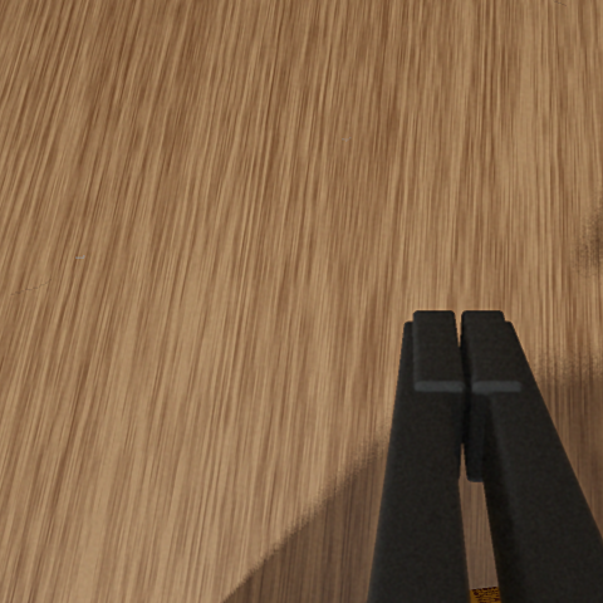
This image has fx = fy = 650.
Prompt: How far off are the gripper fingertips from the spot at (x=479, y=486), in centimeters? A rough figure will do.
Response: 6 cm

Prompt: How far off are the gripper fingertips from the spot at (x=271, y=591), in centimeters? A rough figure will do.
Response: 9 cm

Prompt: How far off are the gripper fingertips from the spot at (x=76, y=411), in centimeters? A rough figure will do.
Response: 12 cm

